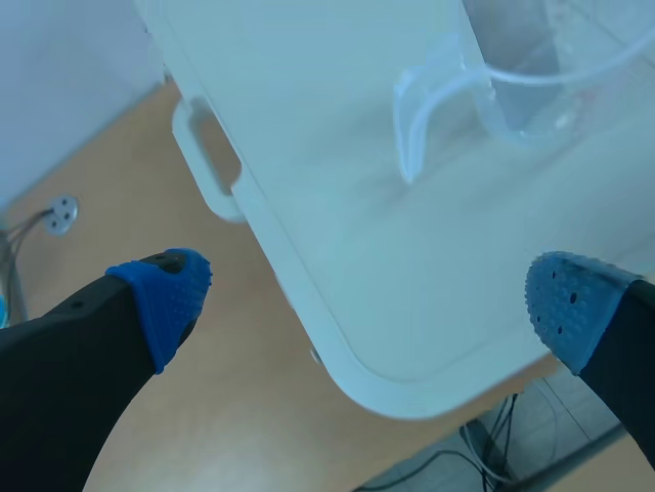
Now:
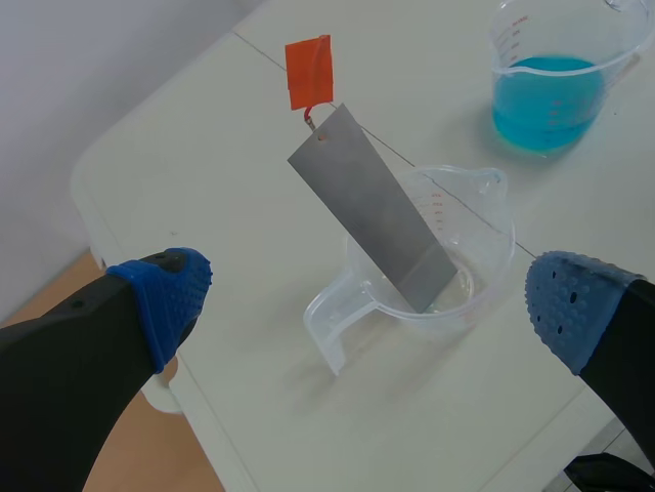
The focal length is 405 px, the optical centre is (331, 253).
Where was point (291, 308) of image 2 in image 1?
[364, 118]
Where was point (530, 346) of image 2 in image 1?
[639, 164]
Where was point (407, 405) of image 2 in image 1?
[484, 217]
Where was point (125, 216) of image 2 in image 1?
[188, 26]
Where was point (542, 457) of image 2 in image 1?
hidden
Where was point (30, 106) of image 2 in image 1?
out of view
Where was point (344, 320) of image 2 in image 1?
[437, 95]
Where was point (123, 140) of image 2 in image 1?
out of view
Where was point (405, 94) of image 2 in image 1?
out of view
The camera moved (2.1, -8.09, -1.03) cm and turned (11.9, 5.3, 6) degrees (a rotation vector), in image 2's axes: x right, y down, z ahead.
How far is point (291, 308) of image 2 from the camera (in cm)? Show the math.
Same point in image 1: (364, 118)
Lens distortion: small
Corrected for the turn = (364, 118) rotated by (-11.9, -5.3, -6) degrees = (316, 206)
Parallax in y = 206 - 308 = -102 px
Pixels from centre = 206 - 253 = -47 px
Depth = (focal length * move down - pixels from centre * move ahead) / parallax = (405 * (-8.09) - (-47) * (-1.03)) / (-102) = (-3276.45 - 48.41) / (-102) = -3324.86 / (-102) = 32.6 cm
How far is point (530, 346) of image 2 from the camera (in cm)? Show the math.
Same point in image 1: (639, 164)
Lens distortion: small
Corrected for the turn = (639, 164) rotated by (-11.9, -5.3, -6) degrees = (570, 225)
Parallax in y = 225 - 346 = -121 px
Pixels from centre = 225 - 253 = -28 px
Depth = (focal length * move down - pixels from centre * move ahead) / parallax = (405 * (-8.09) - (-28) * (-1.03)) / (-121) = (-3276.45 - 28.84) / (-121) = -3305.29 / (-121) = 27.3 cm
